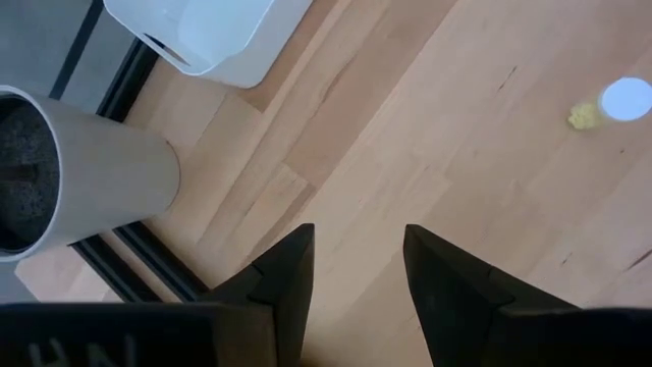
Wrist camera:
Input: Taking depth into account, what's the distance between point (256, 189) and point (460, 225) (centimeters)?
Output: around 20.1 cm
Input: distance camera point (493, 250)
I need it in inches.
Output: around 11.2 in
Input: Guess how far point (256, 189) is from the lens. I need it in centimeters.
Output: around 34.2 cm
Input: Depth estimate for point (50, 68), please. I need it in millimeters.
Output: around 420 mm
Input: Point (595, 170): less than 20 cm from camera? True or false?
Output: false
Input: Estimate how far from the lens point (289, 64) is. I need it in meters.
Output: around 0.327 m
